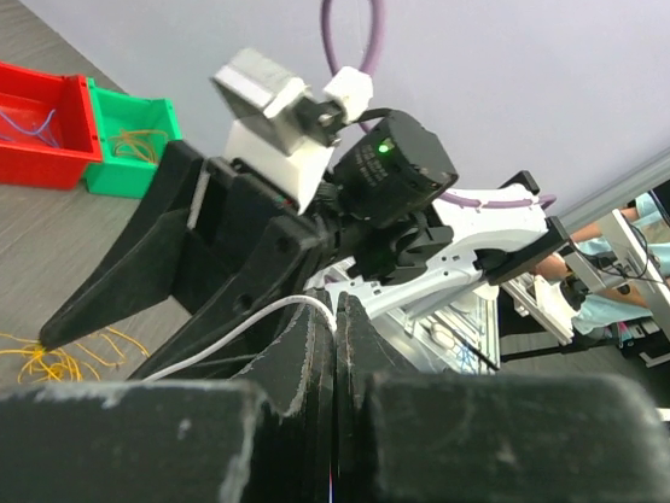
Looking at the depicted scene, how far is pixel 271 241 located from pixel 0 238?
45.2 cm

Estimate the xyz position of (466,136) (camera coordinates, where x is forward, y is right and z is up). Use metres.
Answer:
(0.728, 0.204, 0.178)

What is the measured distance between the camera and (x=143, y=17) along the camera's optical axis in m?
0.735

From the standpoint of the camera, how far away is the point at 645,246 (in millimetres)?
841

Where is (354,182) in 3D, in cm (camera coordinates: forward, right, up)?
(28.8, 1.2, 4.2)

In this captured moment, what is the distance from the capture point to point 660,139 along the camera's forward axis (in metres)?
0.659

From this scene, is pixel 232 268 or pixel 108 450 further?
pixel 232 268

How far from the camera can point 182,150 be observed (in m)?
0.244

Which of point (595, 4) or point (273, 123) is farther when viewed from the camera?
point (595, 4)

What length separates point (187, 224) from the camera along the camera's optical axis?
267 mm

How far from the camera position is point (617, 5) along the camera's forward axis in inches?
22.84

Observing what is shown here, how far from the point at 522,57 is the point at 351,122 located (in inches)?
20.50

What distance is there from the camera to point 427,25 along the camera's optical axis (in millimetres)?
649

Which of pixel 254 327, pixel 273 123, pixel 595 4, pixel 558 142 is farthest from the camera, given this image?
pixel 558 142

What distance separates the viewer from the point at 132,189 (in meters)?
0.646

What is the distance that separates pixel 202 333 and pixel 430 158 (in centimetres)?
16.4

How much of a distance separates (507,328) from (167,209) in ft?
4.699
